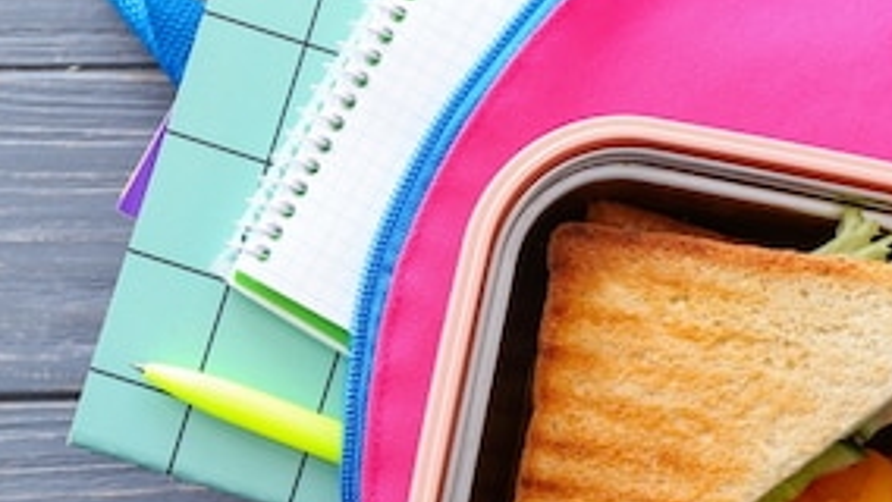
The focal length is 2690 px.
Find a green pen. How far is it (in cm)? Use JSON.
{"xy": [249, 409], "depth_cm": 76.3}
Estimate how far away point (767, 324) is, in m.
0.680
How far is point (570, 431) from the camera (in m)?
0.686
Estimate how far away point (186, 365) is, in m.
0.779
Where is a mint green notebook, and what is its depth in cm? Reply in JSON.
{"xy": [202, 230], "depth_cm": 77.9}
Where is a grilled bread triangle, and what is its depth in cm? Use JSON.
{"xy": [705, 400], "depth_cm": 68.2}
